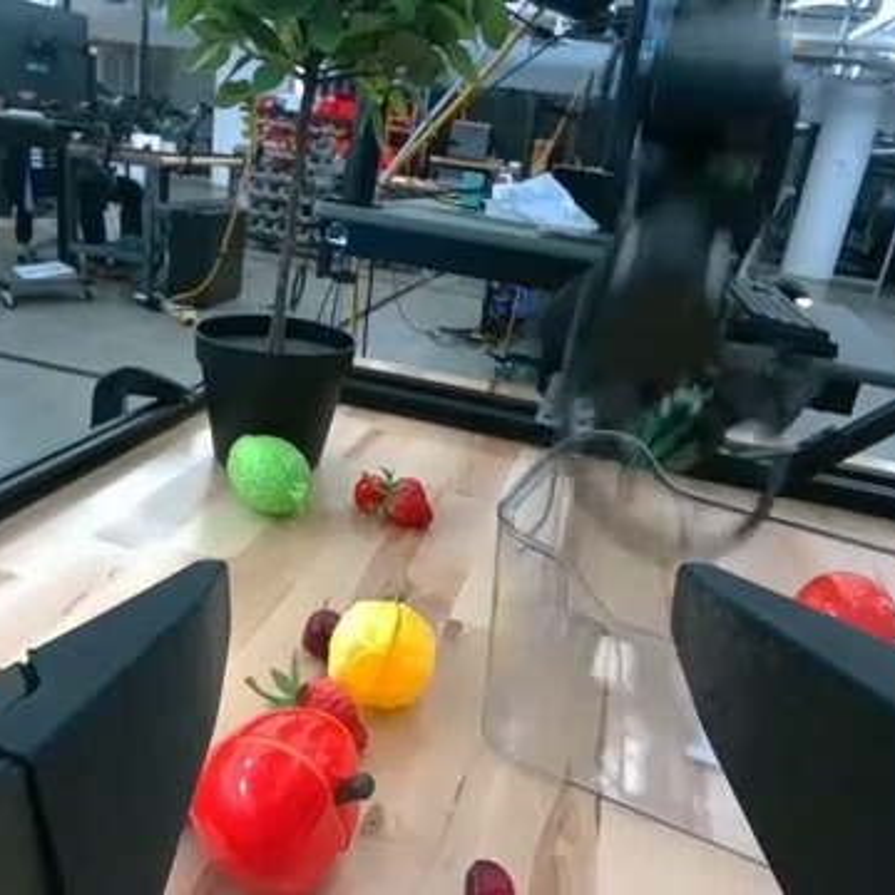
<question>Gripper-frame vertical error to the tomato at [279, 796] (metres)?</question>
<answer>The up/down offset of the tomato at [279, 796] from the tool axis, in the gripper frame, is 0.136 metres down.</answer>
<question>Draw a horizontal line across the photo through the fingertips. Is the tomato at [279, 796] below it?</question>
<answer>Yep.</answer>
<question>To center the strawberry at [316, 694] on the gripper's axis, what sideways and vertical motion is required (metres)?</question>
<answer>It's 0.037 metres left and 0.145 metres down in the gripper's frame.</answer>
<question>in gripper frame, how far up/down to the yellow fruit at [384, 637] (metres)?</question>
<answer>You'd move 0.147 metres down.</answer>
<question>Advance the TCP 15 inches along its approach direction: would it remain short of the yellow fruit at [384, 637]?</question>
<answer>Nope.</answer>
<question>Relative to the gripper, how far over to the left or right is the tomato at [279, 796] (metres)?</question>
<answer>Looks like 0.044 metres left.</answer>
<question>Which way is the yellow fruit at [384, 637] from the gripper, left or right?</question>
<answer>Confirmed: left.</answer>
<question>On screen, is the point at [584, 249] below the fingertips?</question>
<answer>Nope.</answer>
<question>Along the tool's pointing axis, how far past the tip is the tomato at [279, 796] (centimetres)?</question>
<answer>10.9 centimetres forward.</answer>
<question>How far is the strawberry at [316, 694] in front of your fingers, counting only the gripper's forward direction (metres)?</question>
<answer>Something like 0.174 metres.</answer>
